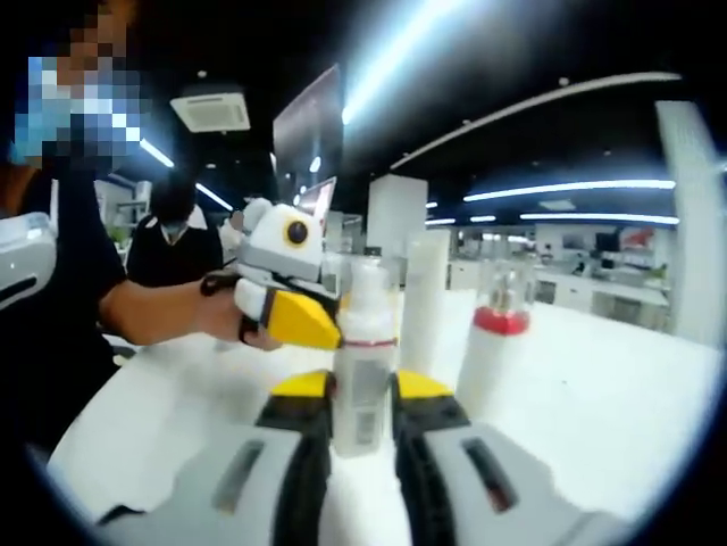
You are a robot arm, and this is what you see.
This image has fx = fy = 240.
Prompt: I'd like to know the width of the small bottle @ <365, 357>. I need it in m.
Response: About 0.028 metres.

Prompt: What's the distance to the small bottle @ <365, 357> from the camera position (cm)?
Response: Approximately 10.5 centimetres.

